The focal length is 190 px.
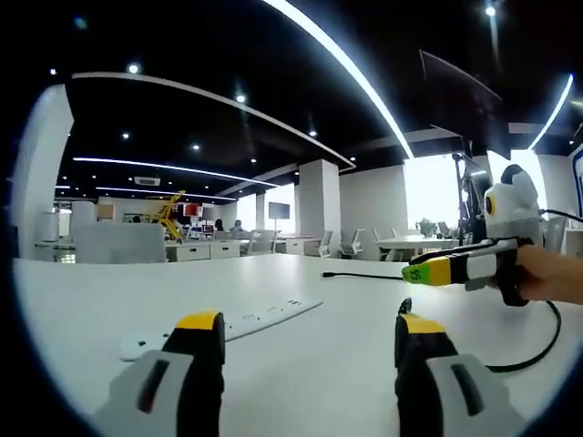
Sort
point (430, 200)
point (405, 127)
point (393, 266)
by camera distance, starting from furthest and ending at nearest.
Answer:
point (430, 200) > point (405, 127) > point (393, 266)

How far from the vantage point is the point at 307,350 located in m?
0.163

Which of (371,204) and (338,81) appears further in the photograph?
(371,204)

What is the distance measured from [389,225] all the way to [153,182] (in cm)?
678.4

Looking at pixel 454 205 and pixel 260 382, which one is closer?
pixel 260 382

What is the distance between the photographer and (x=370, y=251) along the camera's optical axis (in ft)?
16.312

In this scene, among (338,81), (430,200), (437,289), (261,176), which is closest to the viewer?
(437,289)

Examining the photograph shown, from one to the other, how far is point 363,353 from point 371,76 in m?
2.896

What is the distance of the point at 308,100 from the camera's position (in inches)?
103.35

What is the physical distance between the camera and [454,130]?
109.48 inches

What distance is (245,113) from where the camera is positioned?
2786mm

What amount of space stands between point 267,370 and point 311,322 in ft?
0.354

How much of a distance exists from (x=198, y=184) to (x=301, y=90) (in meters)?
4.858

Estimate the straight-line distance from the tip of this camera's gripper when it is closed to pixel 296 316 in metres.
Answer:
0.149

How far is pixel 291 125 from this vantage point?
3325 millimetres

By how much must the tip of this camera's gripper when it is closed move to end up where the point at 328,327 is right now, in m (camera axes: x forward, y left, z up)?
(0.090, -0.029, -0.077)

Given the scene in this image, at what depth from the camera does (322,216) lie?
432.1 centimetres

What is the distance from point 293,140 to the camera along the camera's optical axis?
3876mm

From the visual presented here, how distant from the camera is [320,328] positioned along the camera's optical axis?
213 millimetres

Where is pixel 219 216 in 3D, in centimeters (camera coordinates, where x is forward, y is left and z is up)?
(593.6, 287.3, 25.5)

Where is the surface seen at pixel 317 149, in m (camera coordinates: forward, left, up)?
(4.289, -0.248, 1.736)

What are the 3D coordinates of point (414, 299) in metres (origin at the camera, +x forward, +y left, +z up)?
(0.269, -0.181, -0.128)

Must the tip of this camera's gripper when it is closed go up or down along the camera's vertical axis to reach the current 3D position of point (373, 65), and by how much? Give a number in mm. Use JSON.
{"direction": "up", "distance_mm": 2081}

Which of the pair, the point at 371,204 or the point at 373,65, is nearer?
the point at 373,65

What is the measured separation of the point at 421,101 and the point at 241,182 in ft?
17.876

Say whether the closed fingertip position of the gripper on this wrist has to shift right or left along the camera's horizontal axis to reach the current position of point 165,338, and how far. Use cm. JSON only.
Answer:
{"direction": "left", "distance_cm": 15.4}

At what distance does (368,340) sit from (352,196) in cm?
552.5
